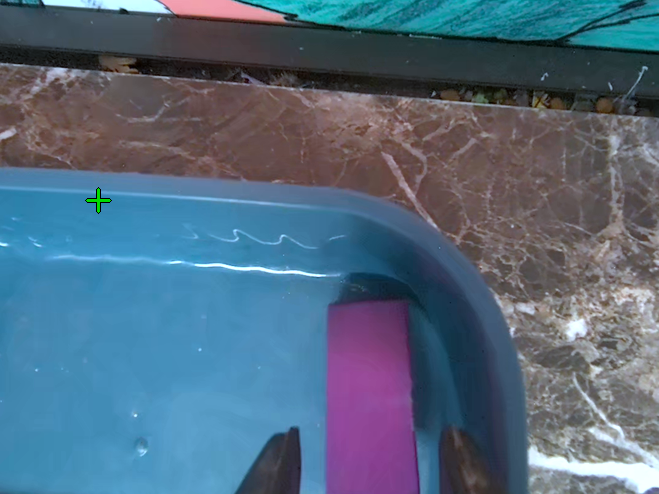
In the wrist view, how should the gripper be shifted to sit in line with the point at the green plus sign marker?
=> Left: 7.3 cm, then up: 4.2 cm.
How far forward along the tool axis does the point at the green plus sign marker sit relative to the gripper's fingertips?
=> 3.9 cm.
